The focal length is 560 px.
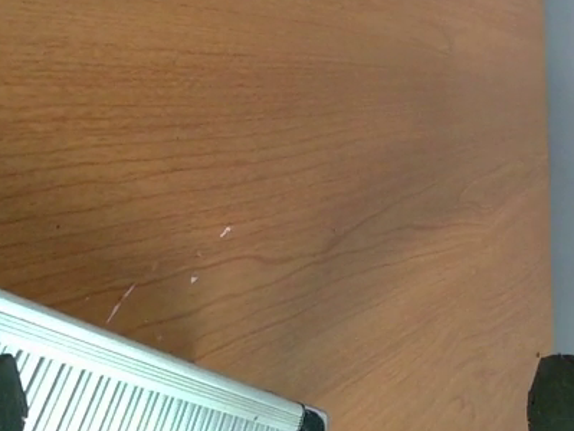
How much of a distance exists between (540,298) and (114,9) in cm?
54.4

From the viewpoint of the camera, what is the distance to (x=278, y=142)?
23.3cm

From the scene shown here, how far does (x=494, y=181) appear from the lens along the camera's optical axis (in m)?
0.455

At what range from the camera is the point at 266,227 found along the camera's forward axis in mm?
230

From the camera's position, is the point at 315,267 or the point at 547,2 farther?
the point at 547,2

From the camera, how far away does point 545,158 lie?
0.581 m

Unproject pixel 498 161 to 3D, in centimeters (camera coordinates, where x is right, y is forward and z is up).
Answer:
(17.1, 45.9, 4.4)

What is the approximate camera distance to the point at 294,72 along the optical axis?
239 mm

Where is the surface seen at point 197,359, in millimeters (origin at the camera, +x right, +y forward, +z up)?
(-32, 204, -52)

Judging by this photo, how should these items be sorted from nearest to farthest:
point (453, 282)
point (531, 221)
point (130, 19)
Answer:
1. point (130, 19)
2. point (453, 282)
3. point (531, 221)

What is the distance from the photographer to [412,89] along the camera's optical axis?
32.9cm

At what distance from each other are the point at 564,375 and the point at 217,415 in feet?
0.287

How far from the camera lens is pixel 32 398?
10.8 cm

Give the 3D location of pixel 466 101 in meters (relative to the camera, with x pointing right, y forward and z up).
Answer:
(0.127, 0.397, 0.081)

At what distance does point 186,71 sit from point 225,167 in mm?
38

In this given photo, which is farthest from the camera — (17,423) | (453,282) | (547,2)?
(547,2)

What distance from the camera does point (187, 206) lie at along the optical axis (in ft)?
0.642

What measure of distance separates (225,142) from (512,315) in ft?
1.295

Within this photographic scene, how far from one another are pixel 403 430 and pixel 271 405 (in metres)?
0.210

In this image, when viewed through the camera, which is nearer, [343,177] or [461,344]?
[343,177]

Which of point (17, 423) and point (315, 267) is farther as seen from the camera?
point (315, 267)

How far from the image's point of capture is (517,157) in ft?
1.650

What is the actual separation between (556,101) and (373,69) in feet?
1.499
